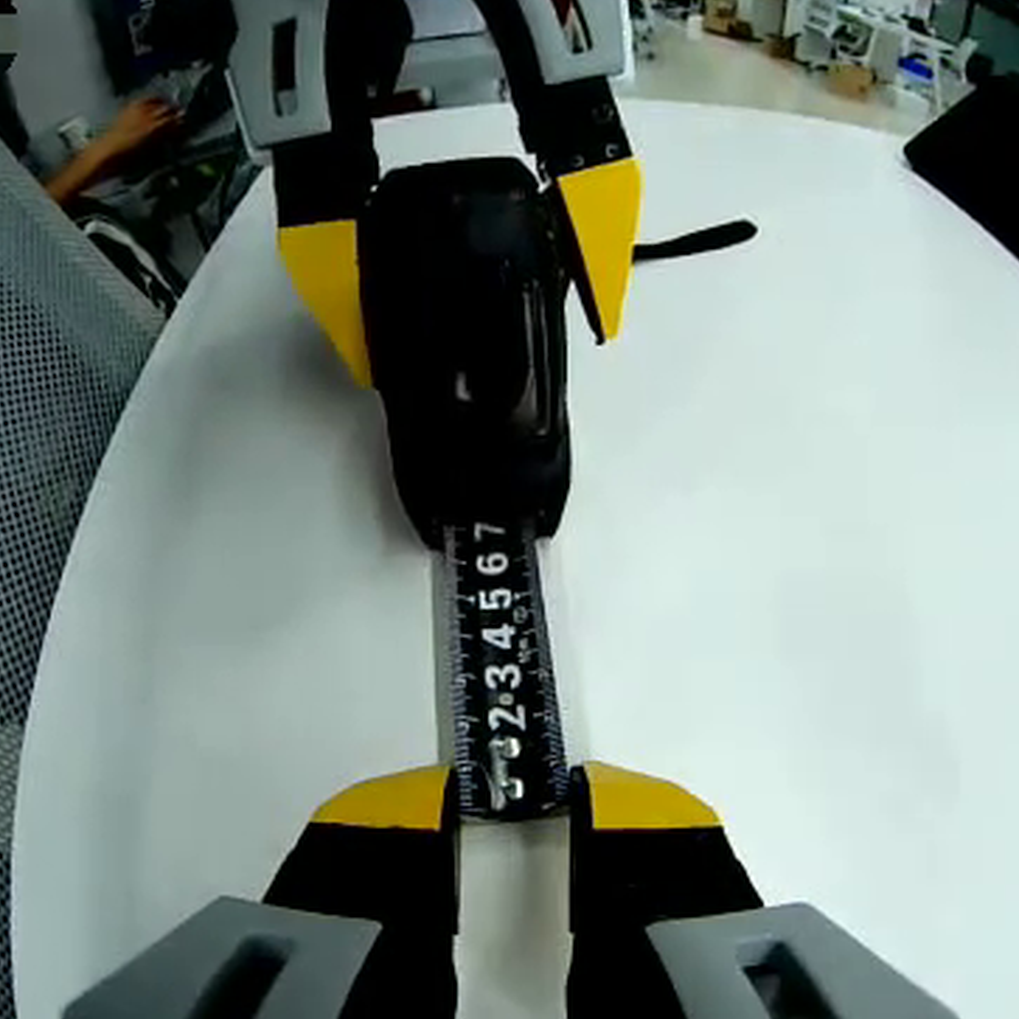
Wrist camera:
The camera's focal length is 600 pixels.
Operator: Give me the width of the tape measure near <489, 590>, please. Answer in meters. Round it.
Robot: 0.02 meters.
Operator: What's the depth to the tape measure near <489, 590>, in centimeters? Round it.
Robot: 14 centimeters.
